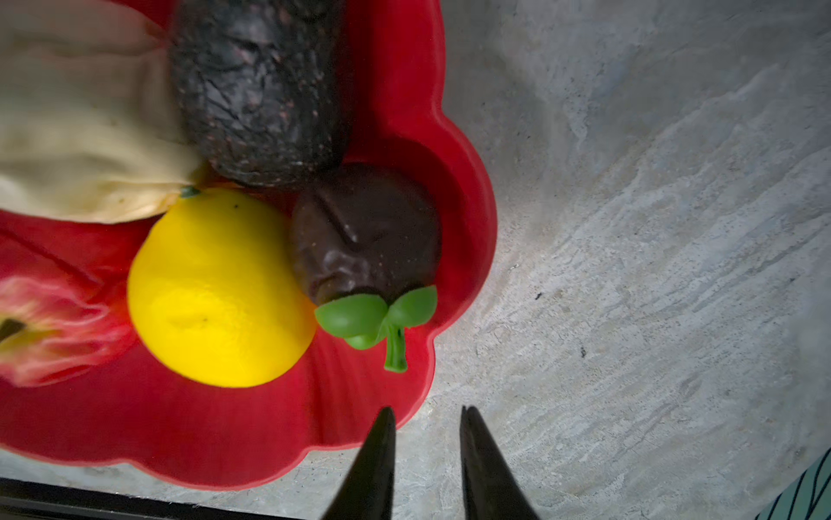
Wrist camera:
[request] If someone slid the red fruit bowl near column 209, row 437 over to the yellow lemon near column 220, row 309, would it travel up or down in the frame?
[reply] up
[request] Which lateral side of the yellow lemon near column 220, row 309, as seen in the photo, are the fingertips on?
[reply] right
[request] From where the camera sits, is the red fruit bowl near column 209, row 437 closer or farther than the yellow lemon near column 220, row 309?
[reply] farther
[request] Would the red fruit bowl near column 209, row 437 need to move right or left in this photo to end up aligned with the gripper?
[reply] right
